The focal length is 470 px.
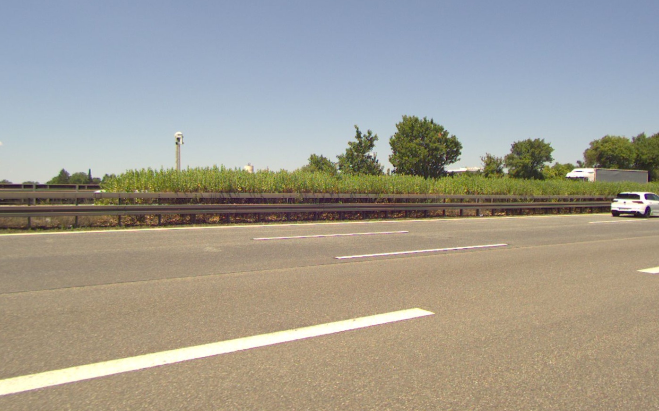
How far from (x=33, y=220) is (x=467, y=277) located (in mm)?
12898

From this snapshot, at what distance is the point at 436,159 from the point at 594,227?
38.7 metres

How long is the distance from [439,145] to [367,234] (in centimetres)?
4314

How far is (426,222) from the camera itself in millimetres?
18665

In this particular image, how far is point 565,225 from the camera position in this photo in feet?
61.3

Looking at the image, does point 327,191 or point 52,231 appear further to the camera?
point 327,191

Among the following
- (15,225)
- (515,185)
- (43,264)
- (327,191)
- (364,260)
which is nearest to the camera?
(43,264)

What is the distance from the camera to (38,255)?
8446 mm

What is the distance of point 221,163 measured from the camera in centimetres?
1906

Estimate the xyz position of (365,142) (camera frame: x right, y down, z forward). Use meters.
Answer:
(3.96, -6.79, 52.32)

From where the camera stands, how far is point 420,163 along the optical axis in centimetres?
5577

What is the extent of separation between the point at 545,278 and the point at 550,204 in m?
27.1

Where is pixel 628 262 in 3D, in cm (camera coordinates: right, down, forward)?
(615, 112, 1024)

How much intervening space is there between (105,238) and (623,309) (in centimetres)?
1041

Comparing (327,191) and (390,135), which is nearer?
(327,191)

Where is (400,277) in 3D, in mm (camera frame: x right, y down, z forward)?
(1140, 1122, 7769)

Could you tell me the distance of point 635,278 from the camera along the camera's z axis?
328 inches

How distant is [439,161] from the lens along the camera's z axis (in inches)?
2267

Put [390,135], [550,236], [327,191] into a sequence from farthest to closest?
1. [390,135]
2. [327,191]
3. [550,236]

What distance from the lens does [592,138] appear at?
8312 cm

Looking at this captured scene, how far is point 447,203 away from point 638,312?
1831 cm

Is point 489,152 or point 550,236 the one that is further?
point 489,152

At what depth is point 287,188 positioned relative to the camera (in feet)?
63.4
